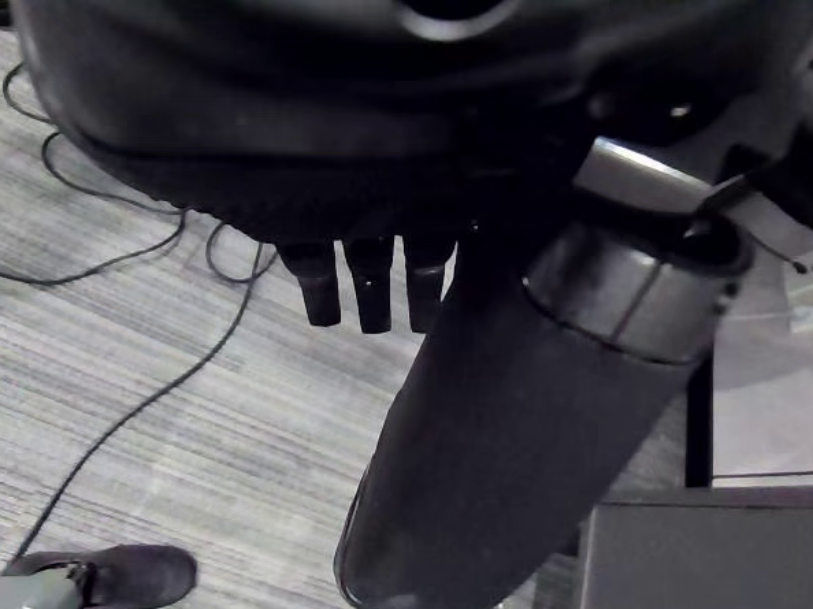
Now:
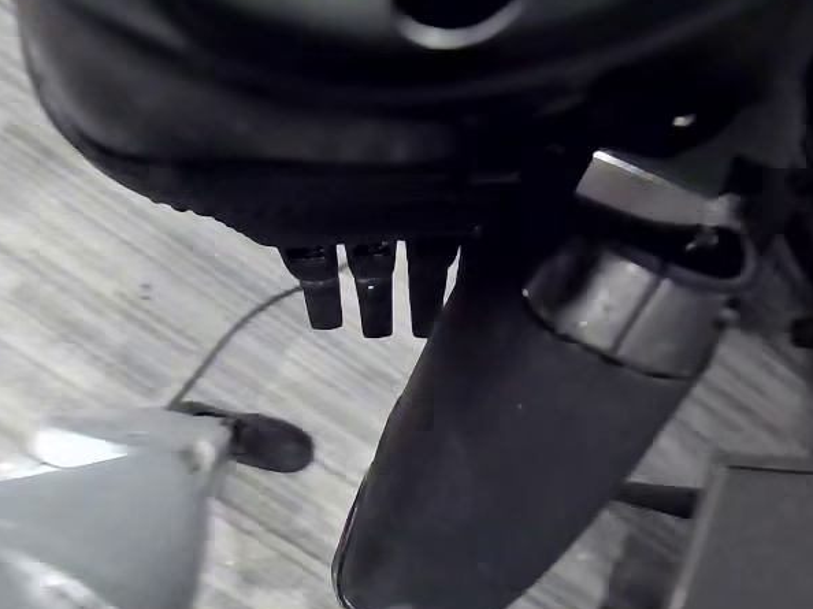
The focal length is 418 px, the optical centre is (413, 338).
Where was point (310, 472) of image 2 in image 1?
[192, 601]
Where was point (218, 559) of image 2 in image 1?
out of view
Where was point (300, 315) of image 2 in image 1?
[164, 417]
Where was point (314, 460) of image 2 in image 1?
[197, 585]
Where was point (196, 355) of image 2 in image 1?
[38, 494]
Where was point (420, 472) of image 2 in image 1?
on the gripper
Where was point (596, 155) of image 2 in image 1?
moved
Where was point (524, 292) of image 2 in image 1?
on the gripper
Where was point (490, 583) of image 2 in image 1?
on the gripper
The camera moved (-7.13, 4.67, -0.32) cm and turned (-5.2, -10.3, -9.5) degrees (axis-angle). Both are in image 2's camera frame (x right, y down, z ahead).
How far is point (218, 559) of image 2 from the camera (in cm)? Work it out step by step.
In image 1: out of view, so can't triangulate
Depth by eye: about 57.2 cm
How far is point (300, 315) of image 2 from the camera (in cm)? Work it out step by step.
In image 1: (164, 417)
Lens distortion: small
Without the rotation = (164, 417) rotated by (5.2, 10.3, 9.5) degrees = (253, 341)
Disparity in x = 253 - 300 = -47 px
Pixels from centre = 253 - 413 = -160 px
Depth = (focal length * move right - pixels from centre * move ahead) / disparity = (418 * (-7.13) - (-160) * (-0.32)) / (-47) = (-2980.34 - 51.2) / (-47) = -3031.54 / (-47) = 64.5 cm
